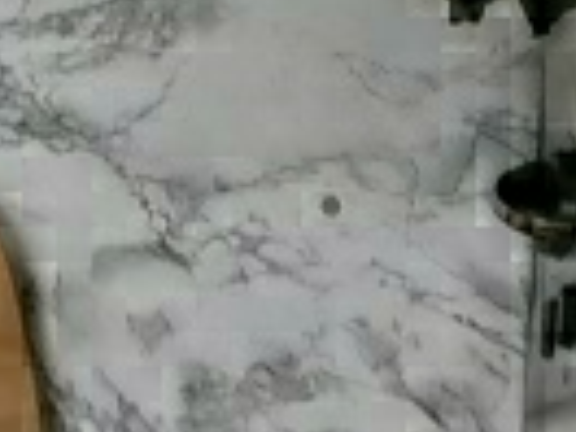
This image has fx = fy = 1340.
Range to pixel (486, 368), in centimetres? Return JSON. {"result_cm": 39.1}
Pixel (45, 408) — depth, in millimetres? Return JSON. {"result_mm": 373}
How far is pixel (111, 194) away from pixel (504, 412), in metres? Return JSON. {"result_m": 0.130}
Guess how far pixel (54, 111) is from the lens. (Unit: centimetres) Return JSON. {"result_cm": 39.7}
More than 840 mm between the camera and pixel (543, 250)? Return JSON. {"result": false}
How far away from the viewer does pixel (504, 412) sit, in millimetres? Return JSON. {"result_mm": 388}
